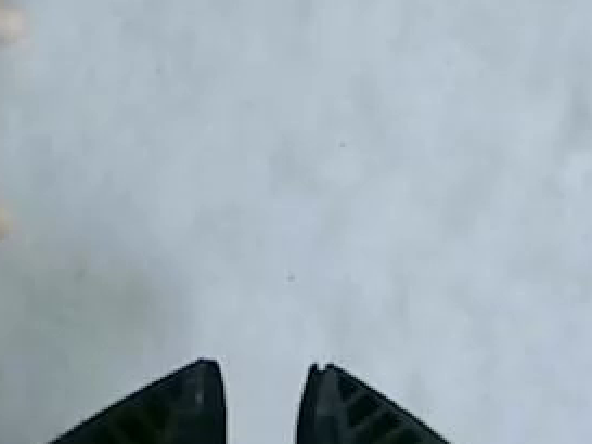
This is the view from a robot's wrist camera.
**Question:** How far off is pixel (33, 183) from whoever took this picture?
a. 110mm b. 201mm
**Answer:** b.

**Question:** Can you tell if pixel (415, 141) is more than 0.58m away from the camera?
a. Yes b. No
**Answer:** b.

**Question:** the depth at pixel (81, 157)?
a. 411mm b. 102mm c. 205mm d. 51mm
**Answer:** c.

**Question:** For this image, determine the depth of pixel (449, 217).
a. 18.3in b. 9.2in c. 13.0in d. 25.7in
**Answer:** b.

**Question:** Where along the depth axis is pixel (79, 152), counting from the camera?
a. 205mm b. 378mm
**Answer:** a.

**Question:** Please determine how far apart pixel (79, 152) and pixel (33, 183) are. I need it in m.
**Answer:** 0.011m

